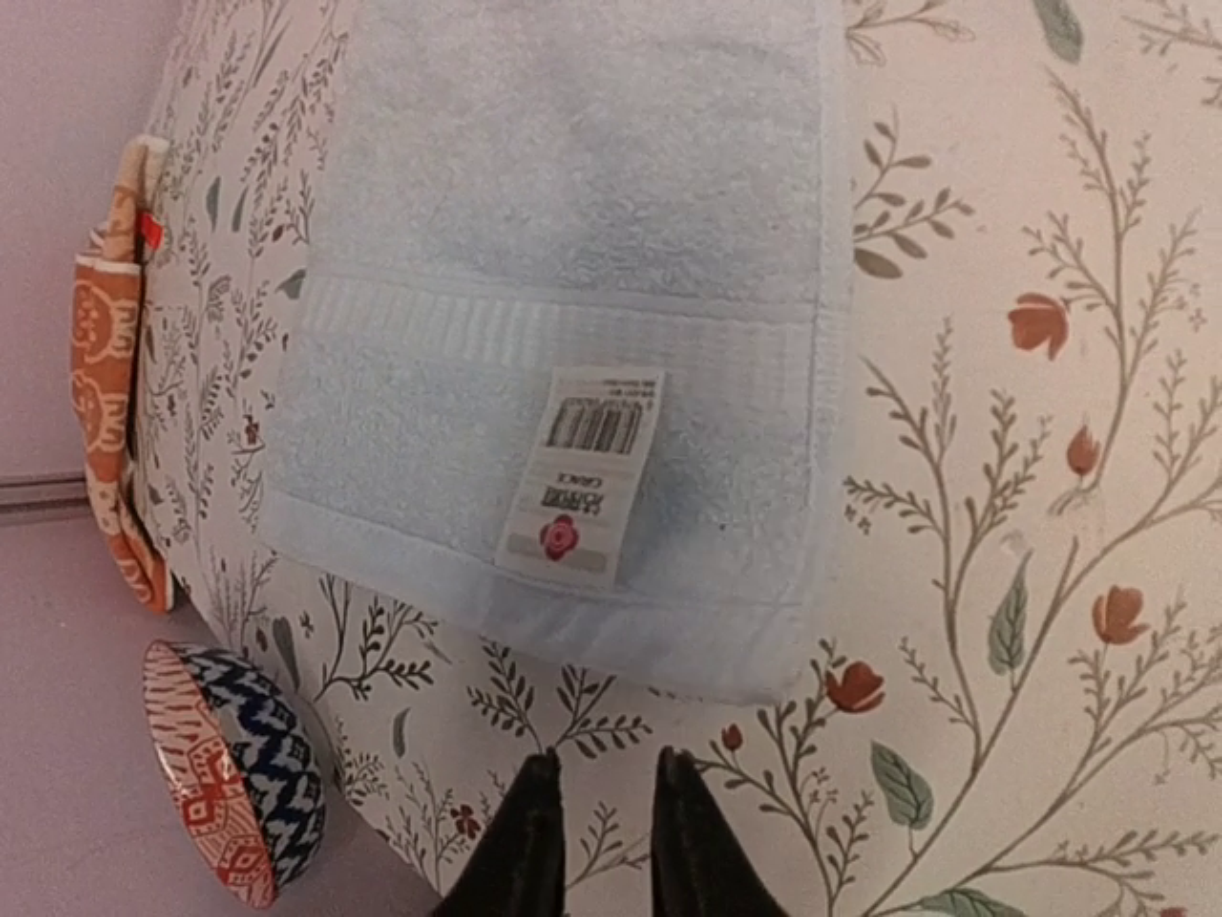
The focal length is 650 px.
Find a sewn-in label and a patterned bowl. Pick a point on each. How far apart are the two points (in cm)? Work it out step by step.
Sewn-in label: at (566, 524), depth ≈ 15.9 cm
Patterned bowl: at (239, 765), depth ≈ 17.6 cm
Difference in the image plane ≈ 14.1 cm
Depth difference = 17.6 - 15.9 = 1.7 cm
Total distance = √(difference in the image plane² + depth difference²) = √(14.1² + 1.7²) = 14.2 cm
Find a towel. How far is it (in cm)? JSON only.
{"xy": [566, 182], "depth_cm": 15.5}
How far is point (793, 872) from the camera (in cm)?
13.0
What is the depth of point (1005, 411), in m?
0.10
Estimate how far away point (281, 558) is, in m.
0.25
